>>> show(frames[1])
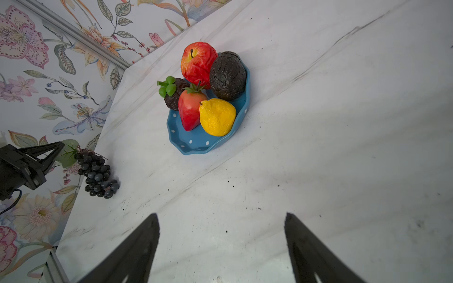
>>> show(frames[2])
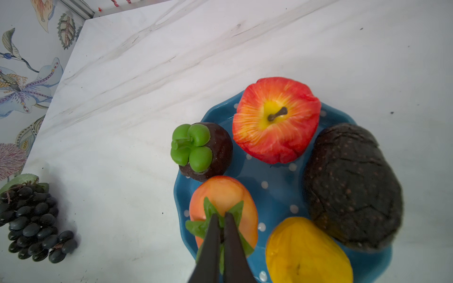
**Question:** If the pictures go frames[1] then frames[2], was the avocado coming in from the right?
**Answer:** no

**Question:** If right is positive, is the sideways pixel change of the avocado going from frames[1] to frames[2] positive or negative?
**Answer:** positive

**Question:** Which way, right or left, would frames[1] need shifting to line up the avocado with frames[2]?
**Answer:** right

